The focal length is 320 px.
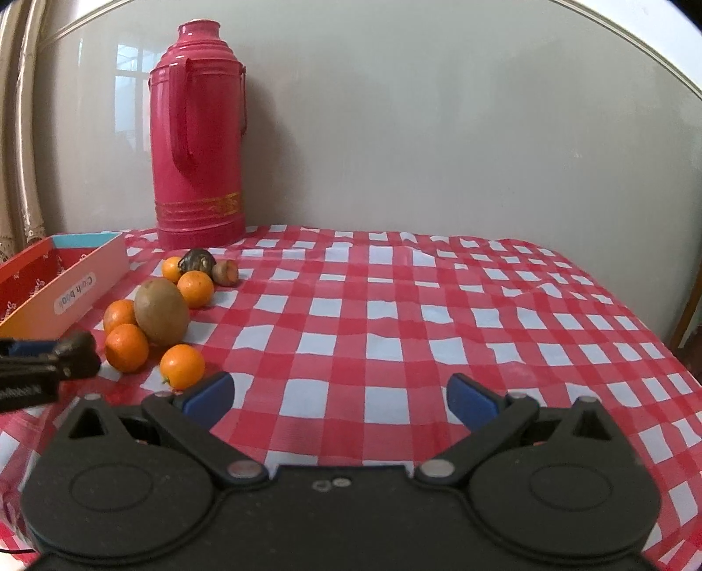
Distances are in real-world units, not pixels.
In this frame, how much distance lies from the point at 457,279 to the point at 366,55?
39.9 centimetres

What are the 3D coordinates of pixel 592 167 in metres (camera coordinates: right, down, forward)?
(0.508, -0.265, 0.478)

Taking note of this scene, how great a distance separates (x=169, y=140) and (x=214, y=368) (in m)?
0.331

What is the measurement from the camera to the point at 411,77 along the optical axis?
450 mm

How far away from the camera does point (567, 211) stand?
1.730ft

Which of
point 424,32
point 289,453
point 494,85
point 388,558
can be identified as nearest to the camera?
point 388,558

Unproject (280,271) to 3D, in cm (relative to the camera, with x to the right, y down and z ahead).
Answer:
(-7.6, -3.3, 39.7)

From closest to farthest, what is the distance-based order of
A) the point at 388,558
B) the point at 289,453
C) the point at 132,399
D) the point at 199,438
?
the point at 388,558 < the point at 199,438 < the point at 289,453 < the point at 132,399

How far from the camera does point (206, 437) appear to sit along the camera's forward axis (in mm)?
66

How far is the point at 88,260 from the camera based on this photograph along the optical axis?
28.7cm

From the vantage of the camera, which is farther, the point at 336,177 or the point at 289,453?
the point at 336,177

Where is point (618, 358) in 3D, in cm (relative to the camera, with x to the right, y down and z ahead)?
(28.8, 6.3, 24.6)

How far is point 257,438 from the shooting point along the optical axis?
0.184m

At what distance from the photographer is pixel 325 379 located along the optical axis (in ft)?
0.774

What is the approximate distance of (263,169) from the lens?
1.762 feet

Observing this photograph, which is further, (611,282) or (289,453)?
(611,282)

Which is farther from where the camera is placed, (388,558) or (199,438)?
(199,438)

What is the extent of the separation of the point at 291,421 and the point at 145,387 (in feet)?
0.387

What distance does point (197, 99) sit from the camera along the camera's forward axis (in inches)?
13.59

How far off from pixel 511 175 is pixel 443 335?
0.403m

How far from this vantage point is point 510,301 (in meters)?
0.342

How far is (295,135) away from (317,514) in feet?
1.852

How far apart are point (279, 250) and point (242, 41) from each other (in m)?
0.401
